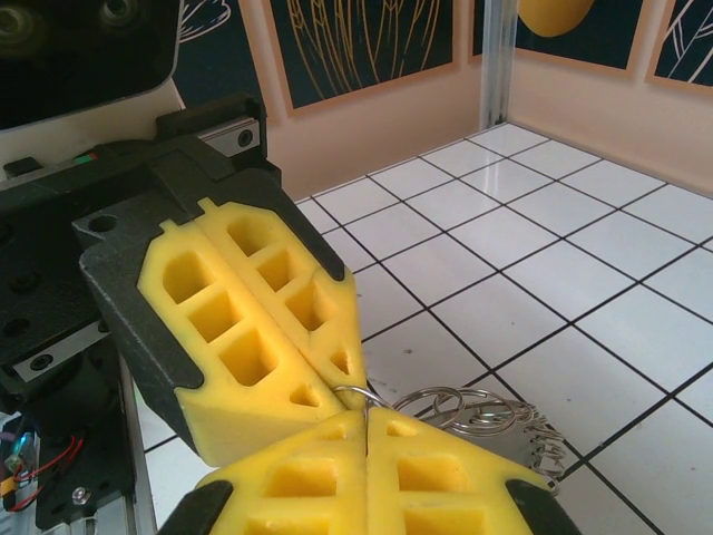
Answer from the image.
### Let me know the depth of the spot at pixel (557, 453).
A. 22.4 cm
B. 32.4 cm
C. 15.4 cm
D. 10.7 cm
B

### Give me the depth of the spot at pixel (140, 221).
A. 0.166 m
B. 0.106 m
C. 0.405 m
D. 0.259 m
B

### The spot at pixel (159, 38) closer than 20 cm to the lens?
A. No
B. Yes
B

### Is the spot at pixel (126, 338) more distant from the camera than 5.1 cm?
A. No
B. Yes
B

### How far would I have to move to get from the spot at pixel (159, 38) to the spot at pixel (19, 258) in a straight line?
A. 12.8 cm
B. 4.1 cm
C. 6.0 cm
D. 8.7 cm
C

